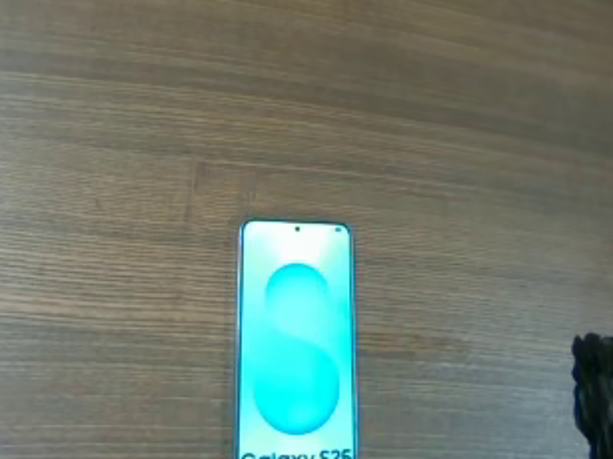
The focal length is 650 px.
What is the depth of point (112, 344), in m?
0.35
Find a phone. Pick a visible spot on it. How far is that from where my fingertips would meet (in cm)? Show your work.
Where the fingertips would meet: pixel (282, 366), depth ≈ 9.5 cm
Phone: pixel (294, 322), depth ≈ 37.6 cm
Forward = object depth - fingertip depth = 37.6 - 9.5 = 28.1 cm
Right of the fingertips ≈ 0.4 cm
Down from the fingertips ≈ 7.4 cm
Distance = √(forward² + right² + down²) = √(28.1² + 0.4² + 7.4²) = 29.1 cm
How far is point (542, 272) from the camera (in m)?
0.44
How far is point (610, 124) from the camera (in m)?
0.49
